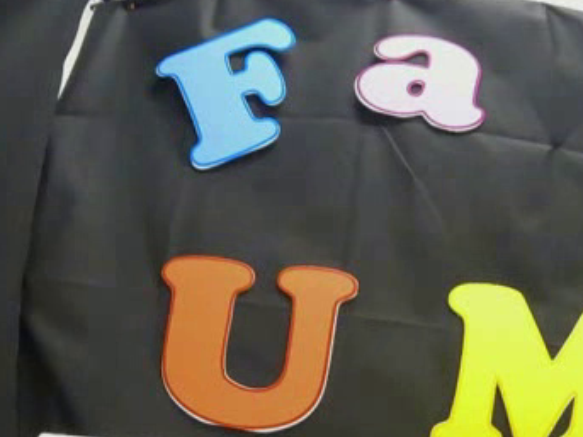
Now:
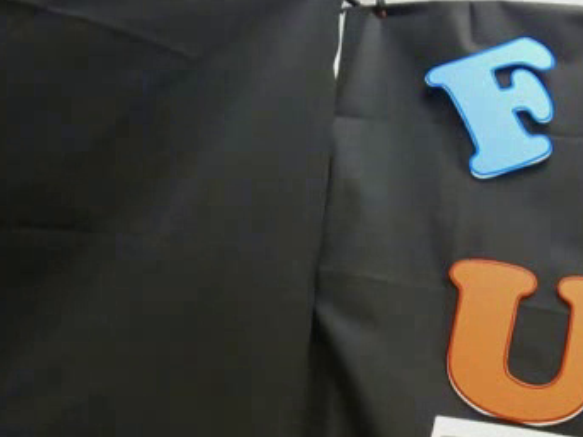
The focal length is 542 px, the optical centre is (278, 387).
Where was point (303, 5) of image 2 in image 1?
[41, 3]
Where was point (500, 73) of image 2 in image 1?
[234, 57]
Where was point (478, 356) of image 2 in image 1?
[194, 360]
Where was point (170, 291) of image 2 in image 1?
out of view
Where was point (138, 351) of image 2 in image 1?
out of view
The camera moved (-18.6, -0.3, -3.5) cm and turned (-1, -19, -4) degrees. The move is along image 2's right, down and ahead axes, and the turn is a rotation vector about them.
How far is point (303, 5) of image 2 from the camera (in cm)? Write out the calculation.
Match in image 1: (41, 3)
Lens distortion: too large to triangulate
Depth by eye: about 81.3 cm
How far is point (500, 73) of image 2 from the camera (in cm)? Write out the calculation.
Match in image 1: (234, 57)
Lens distortion: too large to triangulate
Depth by eye: about 81.3 cm
